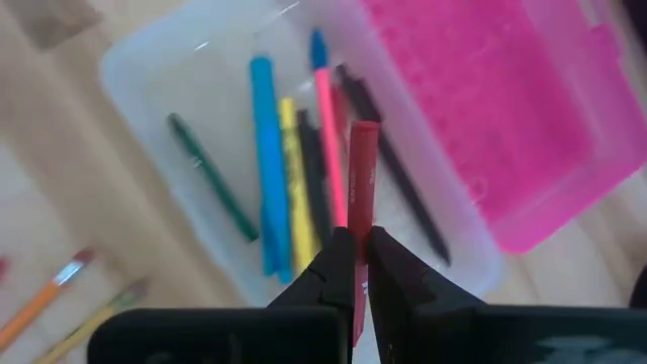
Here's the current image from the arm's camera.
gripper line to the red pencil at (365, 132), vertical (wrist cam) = 1.4in up
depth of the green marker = 7.5in
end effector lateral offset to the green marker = 3.2in to the left
